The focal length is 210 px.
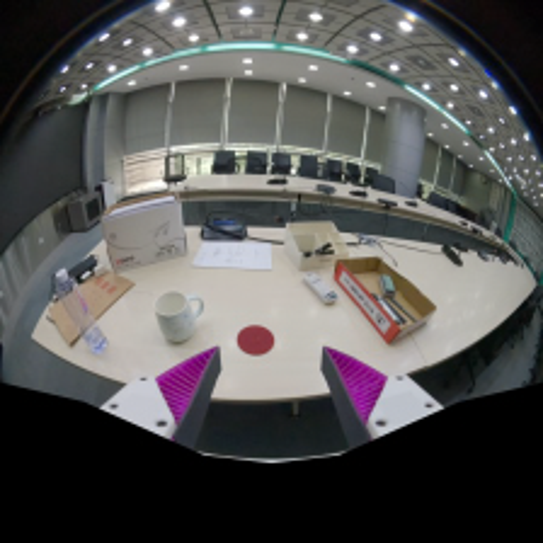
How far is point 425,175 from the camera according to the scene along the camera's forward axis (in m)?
5.403

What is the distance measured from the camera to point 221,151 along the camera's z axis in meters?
4.127

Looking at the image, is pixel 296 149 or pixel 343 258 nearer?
pixel 343 258

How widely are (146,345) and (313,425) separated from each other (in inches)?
43.88

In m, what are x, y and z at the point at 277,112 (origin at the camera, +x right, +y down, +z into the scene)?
(0.117, -3.932, 4.195)

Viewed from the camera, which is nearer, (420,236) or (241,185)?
(241,185)

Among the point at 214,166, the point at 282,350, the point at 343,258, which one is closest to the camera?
the point at 282,350

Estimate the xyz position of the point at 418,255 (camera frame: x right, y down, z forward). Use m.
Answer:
(0.841, -0.084, 1.013)

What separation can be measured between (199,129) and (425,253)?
16.772 ft

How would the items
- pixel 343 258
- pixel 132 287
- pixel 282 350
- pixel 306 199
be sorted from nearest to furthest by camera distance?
pixel 282 350 < pixel 132 287 < pixel 343 258 < pixel 306 199

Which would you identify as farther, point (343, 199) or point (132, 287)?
point (343, 199)

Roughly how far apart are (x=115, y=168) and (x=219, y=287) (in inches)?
194.41

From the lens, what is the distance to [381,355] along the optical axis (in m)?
0.469

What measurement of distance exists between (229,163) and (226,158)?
0.132 metres

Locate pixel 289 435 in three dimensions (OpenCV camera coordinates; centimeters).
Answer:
(9.9, 97.1, 95.8)

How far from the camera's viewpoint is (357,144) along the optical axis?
199.32 inches

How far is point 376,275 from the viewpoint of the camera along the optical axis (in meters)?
0.791

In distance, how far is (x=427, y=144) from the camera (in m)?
4.684

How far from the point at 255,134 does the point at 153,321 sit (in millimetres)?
5259

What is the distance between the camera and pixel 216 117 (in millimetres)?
3922

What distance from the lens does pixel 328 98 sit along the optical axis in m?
4.101

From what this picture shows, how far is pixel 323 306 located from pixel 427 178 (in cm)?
803.3

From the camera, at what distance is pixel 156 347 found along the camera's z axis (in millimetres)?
433
